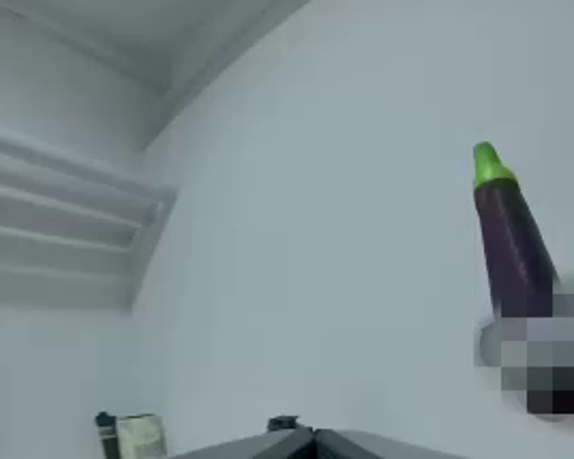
**From the camera, how far is the point at (390, 136)?**
about 855 mm

**Let me know how far beyond the point at (200, 172) the point at (103, 101) sits along the viewing direction.**
about 303 mm

**Camera distance of the point at (502, 430)?**
about 498 mm

**What's the distance to the point at (423, 18) from the camera position?**
about 855 mm

**From the camera, how far is the point at (200, 84)?**
about 1940 mm

